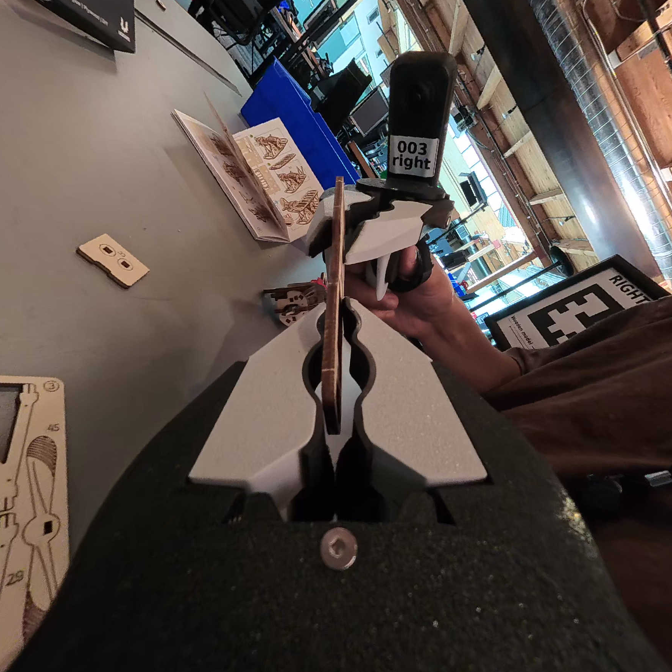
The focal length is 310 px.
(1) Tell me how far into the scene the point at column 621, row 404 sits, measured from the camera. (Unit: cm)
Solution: 27.4
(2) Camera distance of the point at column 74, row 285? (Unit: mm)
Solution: 157
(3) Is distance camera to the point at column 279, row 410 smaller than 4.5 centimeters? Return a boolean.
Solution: false
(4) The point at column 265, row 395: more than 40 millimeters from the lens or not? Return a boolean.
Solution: true
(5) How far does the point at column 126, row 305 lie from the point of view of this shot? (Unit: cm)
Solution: 17.5
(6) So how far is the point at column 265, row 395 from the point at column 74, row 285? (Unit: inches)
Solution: 5.5
